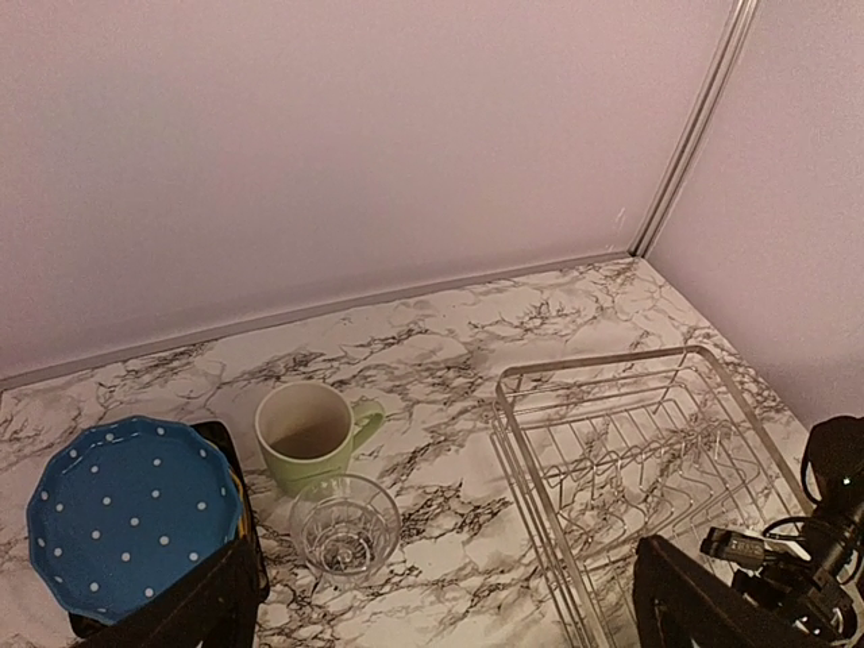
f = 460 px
**Question:** Estimate from the photo: is the blue dotted plate seen at (137, 500) within 60 centimetres of the gripper's fingertips in a straight line? True or false?
**Answer:** True

**Question:** Going sideways, which direction moves the gripper away from the mug: right or left?
**Answer:** Right

**Question:** Would advancing the gripper 60 centimetres along its pointing direction carry the fingertips beyond the point level with the mug? True or false?
**Answer:** True

